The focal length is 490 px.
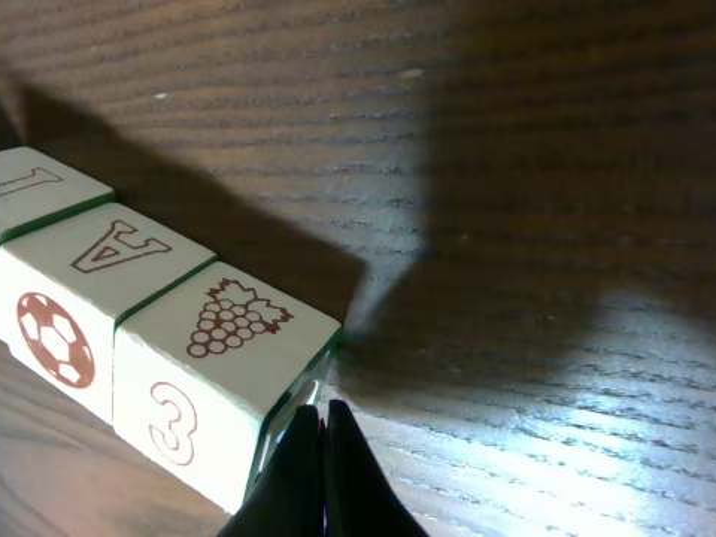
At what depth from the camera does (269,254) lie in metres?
0.096

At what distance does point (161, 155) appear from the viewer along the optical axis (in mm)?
97

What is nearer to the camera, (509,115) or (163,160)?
(509,115)

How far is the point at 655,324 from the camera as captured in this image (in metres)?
0.074

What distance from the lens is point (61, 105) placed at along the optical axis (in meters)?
0.103

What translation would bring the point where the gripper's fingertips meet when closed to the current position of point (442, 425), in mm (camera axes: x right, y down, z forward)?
(25, -4, 2)

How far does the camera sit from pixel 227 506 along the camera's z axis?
85 mm

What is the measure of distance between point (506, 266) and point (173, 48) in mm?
70

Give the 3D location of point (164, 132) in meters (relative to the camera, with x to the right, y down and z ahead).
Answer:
(-0.039, -0.028, 0.094)

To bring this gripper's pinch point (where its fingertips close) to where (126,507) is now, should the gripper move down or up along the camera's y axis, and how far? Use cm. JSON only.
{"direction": "down", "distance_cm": 5.4}

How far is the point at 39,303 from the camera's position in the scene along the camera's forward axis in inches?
3.29

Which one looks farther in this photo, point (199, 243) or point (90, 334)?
point (199, 243)

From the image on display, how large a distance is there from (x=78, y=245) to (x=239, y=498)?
0.185 feet

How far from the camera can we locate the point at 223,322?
0.280ft

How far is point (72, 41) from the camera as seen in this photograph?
0.310ft

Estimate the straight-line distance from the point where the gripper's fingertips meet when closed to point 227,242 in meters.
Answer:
0.044

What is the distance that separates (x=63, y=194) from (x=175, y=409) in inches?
2.16

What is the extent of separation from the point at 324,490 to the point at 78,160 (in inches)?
3.60

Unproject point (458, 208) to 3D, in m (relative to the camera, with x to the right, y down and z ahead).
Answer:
(0.016, -0.010, 0.078)

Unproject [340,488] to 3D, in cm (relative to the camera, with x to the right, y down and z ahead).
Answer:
(-0.2, 2.8, 6.3)

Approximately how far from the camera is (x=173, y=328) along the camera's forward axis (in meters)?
0.081

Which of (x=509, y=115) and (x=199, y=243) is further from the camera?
(x=199, y=243)

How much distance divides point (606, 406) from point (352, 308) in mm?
45

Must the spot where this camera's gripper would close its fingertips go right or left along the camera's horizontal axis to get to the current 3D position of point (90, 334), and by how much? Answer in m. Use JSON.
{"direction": "left", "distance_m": 0.038}

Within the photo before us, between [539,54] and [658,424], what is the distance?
59mm
